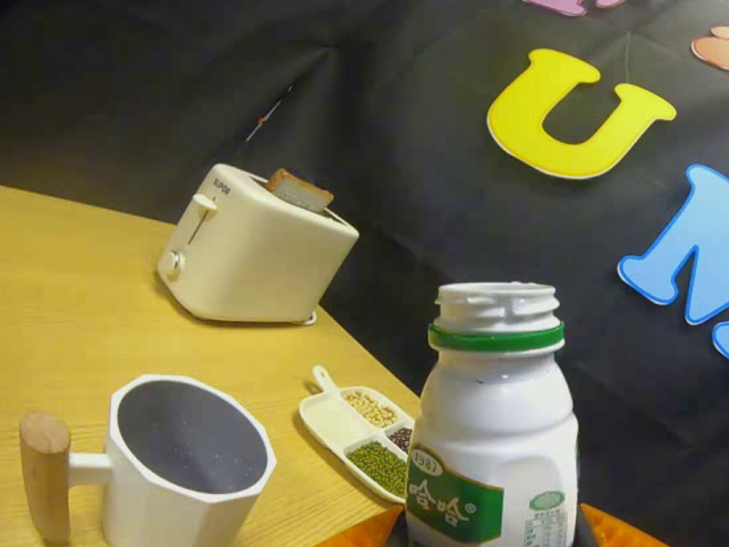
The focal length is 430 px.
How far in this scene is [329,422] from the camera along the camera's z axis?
0.405m

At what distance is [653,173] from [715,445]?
22.31 inches

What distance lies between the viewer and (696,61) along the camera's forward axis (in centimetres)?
62.5

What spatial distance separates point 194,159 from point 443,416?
1.157 m

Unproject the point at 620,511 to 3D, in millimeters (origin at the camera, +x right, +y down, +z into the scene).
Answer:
(411, 462, 530)

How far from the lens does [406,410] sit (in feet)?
1.756

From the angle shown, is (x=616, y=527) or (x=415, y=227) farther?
(x=415, y=227)

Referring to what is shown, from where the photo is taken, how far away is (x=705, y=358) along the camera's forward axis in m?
0.521

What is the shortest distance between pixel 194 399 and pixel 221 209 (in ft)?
1.204

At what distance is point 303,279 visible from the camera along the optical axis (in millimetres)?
629

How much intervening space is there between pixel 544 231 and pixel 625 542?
692 mm

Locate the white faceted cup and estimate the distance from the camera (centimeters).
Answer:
[192,473], 19.8 centimeters

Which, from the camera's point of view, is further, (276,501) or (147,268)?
(147,268)

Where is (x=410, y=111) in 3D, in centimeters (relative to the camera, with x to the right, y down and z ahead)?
(7.6, -41.7, 91.3)

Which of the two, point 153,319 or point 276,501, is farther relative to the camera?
point 153,319

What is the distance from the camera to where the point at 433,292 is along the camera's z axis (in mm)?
790

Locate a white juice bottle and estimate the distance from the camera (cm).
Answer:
(493, 473), 8.9 cm

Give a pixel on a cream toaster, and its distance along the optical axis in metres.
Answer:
(258, 247), 0.532 metres

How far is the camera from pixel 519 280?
0.711 m

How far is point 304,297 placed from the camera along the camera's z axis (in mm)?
652
